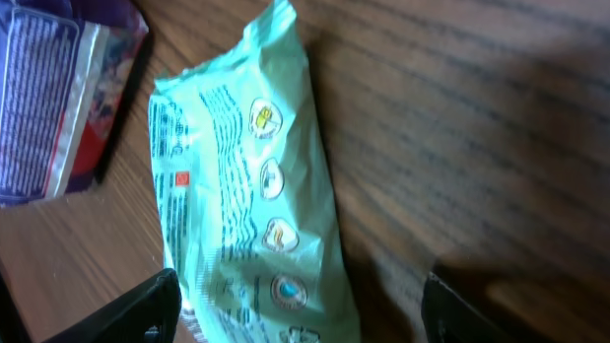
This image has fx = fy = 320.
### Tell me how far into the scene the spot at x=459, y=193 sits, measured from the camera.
90 mm.

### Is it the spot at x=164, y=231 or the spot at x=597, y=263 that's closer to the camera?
The spot at x=597, y=263.

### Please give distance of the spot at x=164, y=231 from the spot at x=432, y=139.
95 mm.

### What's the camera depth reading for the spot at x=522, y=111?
80 mm.

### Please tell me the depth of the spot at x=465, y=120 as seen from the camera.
87 mm.

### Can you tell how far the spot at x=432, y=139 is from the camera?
92 mm.

